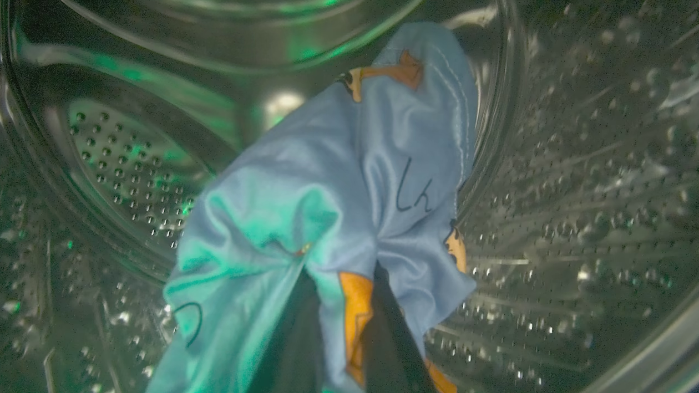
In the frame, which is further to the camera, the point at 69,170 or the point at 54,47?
the point at 69,170

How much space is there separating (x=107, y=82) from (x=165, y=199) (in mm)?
119

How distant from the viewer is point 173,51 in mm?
240

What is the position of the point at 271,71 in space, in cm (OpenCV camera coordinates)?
(-7.4, -11.9, 26.3)

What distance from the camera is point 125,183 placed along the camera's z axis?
0.28 meters

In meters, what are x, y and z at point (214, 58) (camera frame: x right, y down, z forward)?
(-0.123, -0.126, 0.249)

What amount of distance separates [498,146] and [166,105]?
361 mm

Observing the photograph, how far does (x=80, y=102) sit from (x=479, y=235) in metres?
0.45

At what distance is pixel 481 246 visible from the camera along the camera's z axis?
343 millimetres

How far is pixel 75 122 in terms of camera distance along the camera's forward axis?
24.4 cm

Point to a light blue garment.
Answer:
[338,179]

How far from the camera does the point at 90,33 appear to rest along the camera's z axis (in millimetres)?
218

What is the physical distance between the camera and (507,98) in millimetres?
302

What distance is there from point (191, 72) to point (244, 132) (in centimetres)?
6.9

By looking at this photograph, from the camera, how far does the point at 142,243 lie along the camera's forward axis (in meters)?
0.29

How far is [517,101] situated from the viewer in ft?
0.99
